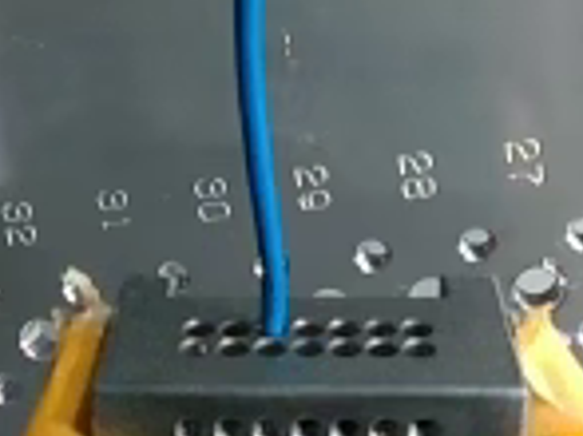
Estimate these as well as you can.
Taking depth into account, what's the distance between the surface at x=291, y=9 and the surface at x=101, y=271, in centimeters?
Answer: 6 cm
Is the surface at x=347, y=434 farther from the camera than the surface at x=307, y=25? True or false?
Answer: false
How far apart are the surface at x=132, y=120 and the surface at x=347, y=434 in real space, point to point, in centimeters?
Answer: 13 cm
